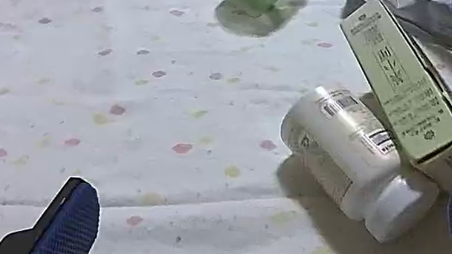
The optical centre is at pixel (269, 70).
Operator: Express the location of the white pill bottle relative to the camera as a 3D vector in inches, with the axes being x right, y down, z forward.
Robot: (1.5, 1.7, 8.5)
